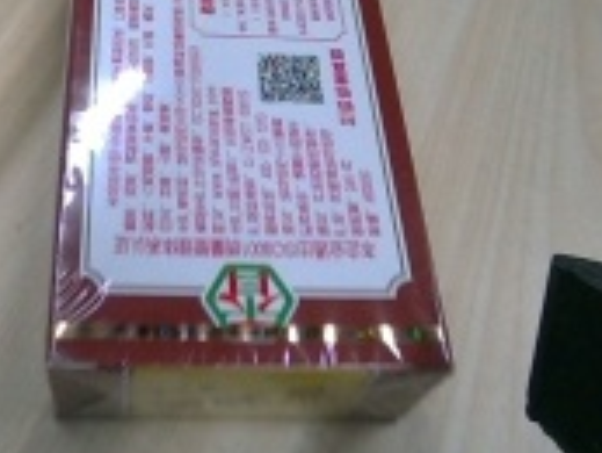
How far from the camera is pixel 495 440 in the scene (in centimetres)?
13.7

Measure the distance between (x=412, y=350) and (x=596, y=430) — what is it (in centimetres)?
2.9

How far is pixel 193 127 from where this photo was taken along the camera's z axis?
0.126m

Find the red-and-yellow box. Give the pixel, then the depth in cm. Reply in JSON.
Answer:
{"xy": [238, 127], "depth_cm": 12.8}

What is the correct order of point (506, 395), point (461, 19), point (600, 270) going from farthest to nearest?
point (461, 19) > point (506, 395) > point (600, 270)

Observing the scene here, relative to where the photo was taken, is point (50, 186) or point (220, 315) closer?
point (220, 315)

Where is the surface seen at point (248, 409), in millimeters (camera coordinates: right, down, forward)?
(-9, 30, 122)

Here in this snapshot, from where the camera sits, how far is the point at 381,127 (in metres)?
0.134

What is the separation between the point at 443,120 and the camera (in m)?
0.172

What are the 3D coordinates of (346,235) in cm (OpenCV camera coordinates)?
(0.6, 0.1, 12.1)

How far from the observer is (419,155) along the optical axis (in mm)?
166

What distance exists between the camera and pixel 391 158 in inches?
5.14

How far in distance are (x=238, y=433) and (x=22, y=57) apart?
9.2 cm

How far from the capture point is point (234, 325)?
0.110 meters

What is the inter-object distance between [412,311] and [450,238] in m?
0.043

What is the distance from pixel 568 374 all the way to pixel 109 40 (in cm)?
9.0

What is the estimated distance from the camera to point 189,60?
0.133 meters

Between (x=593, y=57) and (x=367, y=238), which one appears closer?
(x=367, y=238)
